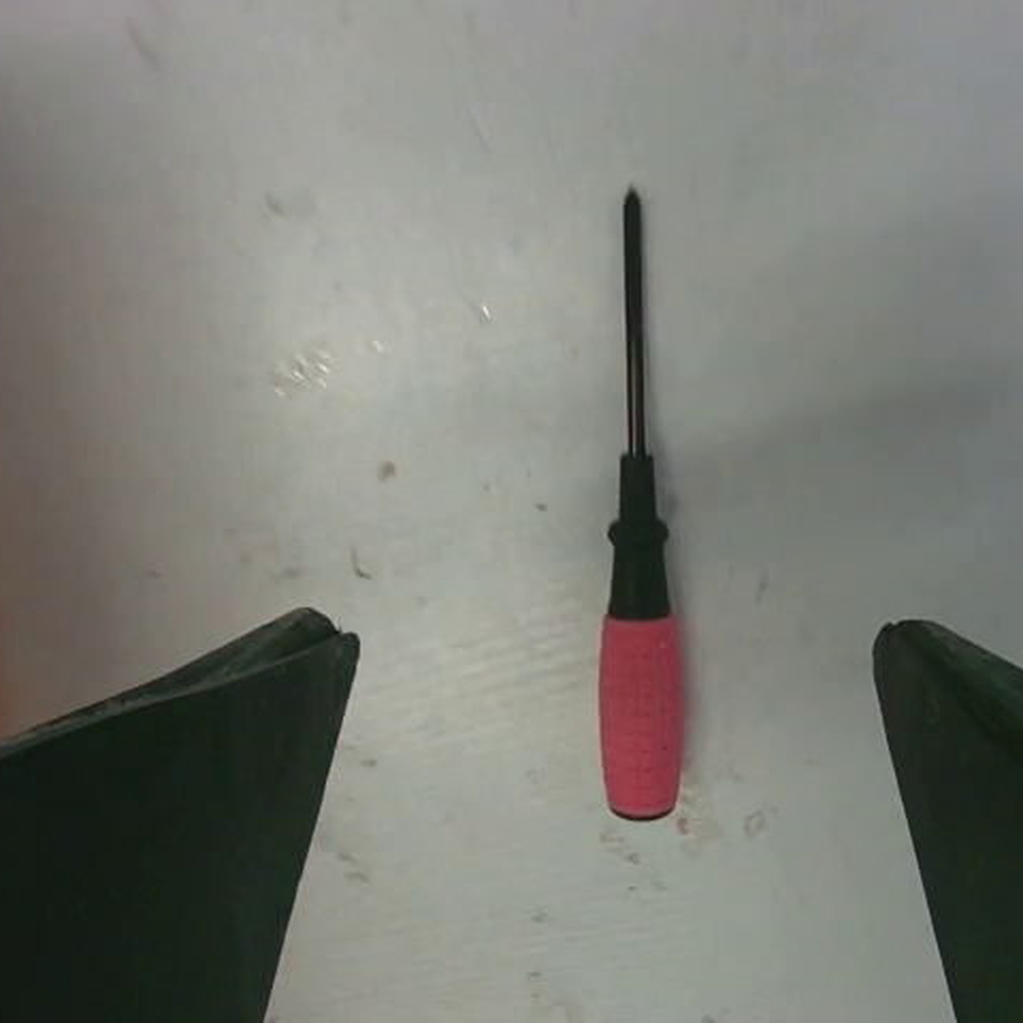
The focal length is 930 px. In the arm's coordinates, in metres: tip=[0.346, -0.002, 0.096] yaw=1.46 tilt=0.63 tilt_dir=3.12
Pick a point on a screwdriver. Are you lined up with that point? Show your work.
Screwdriver: pixel (642, 659)
Where the gripper would land if lowered vertically: (635, 495)
Offset right in the image: about 0.002 m
Offset up in the image: about -0.040 m
Image right, in the arm's axes = (cos(yaw), sin(yaw)) = (cos(1.46), sin(1.46)) = (0.111, 0.994)
Image up, in the arm's axes = (-sin(yaw), cos(yaw)) = (-0.994, 0.111)
Move = offset right * image right + offset up * image up = 0.002 * (0.111, 0.994) + (-0.040) * (-0.994, 0.111) = (0.040, -0.002) m
Target = tip + move = (0.346, -0.002) + (0.040, -0.002) = (0.386, -0.004) m
Distance to move = sqrt(0.040^2 + (-0.002)^2) = 0.040 m
Lined up (within 0.02 m)? 0.040 >= 0.02, so no
